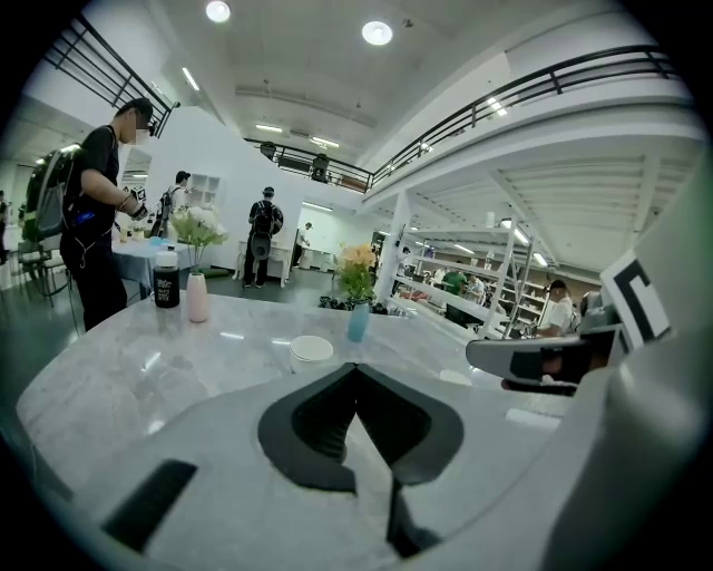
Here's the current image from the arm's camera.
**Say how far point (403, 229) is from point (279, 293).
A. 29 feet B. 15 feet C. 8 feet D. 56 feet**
C

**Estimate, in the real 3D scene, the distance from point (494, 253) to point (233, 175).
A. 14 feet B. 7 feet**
A

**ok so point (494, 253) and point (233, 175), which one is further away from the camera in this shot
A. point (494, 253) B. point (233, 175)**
B

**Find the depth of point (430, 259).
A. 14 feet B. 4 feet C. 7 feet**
C

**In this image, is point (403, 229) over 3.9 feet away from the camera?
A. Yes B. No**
A

